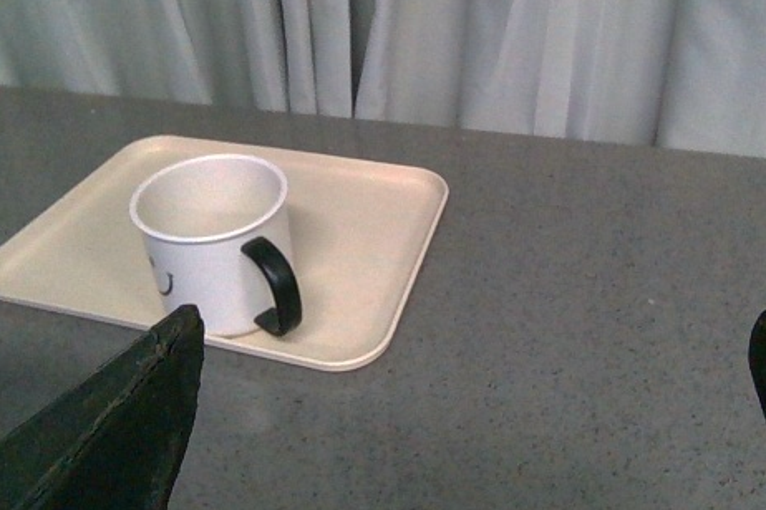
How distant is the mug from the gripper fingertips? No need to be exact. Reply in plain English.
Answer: Roughly 385 mm.
